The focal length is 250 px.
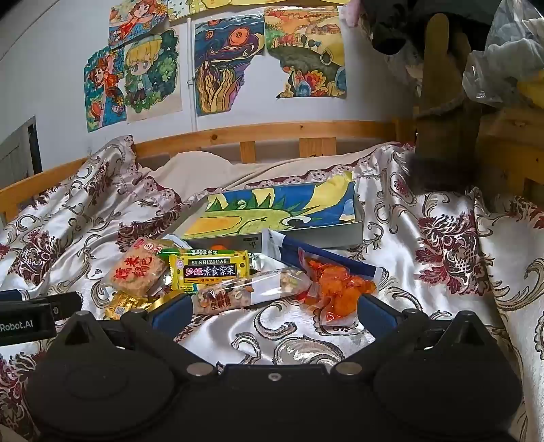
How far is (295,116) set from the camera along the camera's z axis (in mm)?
786

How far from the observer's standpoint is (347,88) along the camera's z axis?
727 millimetres

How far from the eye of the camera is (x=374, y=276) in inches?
10.68

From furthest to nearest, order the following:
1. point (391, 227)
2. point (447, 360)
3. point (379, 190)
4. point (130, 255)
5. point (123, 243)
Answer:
1. point (379, 190)
2. point (123, 243)
3. point (391, 227)
4. point (130, 255)
5. point (447, 360)

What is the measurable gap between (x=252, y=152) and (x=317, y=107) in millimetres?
266

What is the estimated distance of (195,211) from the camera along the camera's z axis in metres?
0.569

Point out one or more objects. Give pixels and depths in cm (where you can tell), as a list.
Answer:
- wooden post (442, 95): 32.2 cm
- clear nut bar (248, 289)
- shallow grey box (357, 228): 34.6 cm
- orange vacuum pack (335, 289): 23.2 cm

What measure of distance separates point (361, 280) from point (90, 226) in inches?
24.13

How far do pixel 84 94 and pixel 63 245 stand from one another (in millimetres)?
854

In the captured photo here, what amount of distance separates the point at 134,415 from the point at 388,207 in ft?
1.547

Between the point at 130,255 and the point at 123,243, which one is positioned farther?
the point at 123,243

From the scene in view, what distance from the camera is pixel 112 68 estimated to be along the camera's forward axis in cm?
71.9

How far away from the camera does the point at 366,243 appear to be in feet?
1.268

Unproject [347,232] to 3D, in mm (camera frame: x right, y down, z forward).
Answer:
(103, -3, 350)

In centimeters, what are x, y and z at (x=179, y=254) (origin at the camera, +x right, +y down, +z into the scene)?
(-13.1, 2.7, 33.0)

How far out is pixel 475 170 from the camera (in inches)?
14.32

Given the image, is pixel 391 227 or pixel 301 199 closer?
pixel 391 227

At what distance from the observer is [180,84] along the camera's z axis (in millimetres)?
754
